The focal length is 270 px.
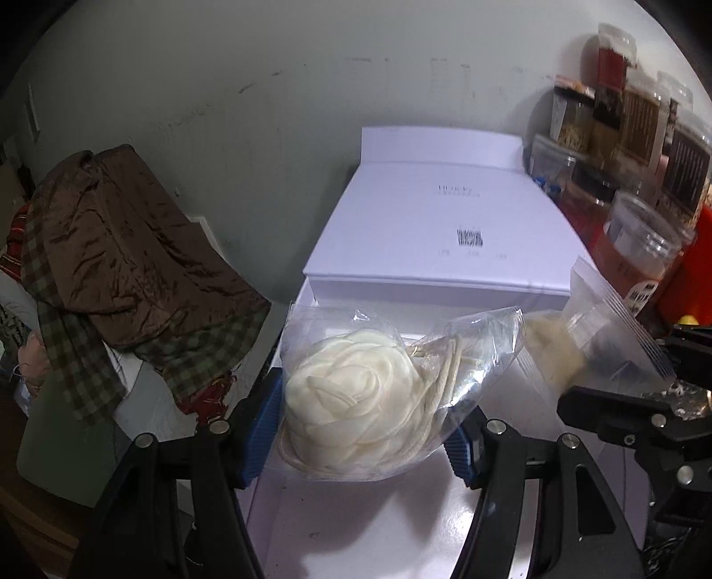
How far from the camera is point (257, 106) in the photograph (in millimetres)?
347

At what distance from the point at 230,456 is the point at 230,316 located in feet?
1.915

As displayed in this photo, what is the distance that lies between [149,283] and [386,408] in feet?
1.881

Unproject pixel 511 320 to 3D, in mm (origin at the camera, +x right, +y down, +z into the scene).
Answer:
(62, 7, 96)

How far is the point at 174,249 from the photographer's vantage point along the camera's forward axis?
519mm

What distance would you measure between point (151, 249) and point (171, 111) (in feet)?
0.993

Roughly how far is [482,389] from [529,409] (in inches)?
4.36

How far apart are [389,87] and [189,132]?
0.407 m

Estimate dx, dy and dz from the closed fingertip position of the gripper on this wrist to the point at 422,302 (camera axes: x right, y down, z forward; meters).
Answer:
(0.044, -0.034, 0.044)

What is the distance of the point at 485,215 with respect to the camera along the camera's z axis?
203mm

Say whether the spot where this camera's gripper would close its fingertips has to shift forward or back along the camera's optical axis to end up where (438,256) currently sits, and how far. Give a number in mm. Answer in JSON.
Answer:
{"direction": "forward", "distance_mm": 42}

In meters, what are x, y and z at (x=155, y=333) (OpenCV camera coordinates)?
(-0.411, 0.066, 0.453)

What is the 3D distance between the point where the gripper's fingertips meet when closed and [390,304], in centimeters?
6.5

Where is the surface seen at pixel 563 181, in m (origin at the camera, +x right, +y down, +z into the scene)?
(0.231, -0.133, 0.216)

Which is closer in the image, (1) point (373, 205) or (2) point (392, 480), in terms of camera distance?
(2) point (392, 480)

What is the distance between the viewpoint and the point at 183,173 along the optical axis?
490 millimetres

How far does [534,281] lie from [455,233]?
0.223 feet

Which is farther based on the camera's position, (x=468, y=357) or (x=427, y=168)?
(x=427, y=168)

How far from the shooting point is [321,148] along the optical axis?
388 mm

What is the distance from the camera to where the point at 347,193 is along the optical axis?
10.05 inches

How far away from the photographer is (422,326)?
19.1 cm

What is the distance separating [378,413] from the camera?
0.088 metres

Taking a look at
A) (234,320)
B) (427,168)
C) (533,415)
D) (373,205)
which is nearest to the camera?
(533,415)

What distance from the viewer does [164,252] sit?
0.492m

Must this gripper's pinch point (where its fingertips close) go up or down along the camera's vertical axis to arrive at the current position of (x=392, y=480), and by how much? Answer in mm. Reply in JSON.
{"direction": "down", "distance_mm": 71}

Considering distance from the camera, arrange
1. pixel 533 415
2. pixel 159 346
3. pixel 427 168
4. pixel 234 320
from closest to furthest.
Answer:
pixel 533 415 < pixel 427 168 < pixel 159 346 < pixel 234 320
